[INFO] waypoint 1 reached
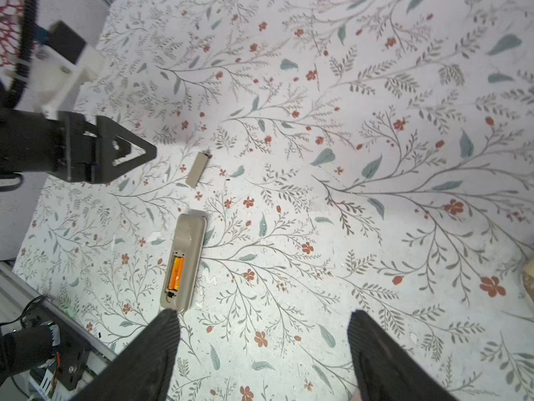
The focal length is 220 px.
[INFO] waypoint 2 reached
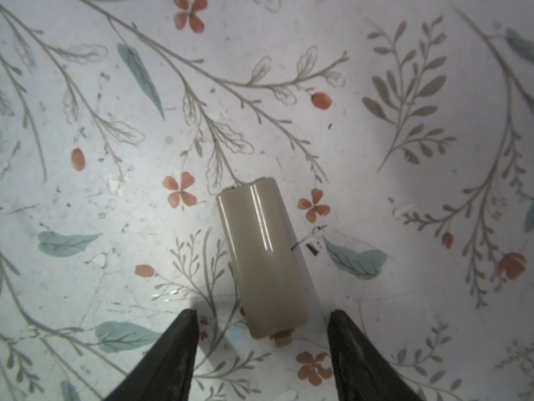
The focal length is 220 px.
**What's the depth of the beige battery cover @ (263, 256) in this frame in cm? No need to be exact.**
9 cm or so.

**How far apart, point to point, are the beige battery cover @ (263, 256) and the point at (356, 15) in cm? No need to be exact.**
approx 9 cm

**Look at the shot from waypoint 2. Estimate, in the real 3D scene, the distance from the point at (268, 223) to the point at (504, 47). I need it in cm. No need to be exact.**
Around 11 cm.

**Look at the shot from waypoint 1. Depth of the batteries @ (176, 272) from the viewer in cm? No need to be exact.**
33 cm.

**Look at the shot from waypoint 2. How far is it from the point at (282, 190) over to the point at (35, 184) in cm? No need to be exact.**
Around 10 cm, point to point.

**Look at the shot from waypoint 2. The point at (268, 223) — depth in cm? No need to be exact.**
I'd estimate 9 cm.

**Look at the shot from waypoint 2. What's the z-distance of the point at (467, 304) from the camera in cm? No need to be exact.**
The camera is 10 cm from the point at (467, 304).

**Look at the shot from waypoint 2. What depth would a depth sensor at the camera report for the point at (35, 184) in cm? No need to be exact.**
9 cm.

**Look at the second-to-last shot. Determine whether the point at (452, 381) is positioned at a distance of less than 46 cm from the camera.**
Yes

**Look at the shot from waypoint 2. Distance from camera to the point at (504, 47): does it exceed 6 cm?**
Yes

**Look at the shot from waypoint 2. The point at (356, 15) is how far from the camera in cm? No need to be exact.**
8 cm or so.

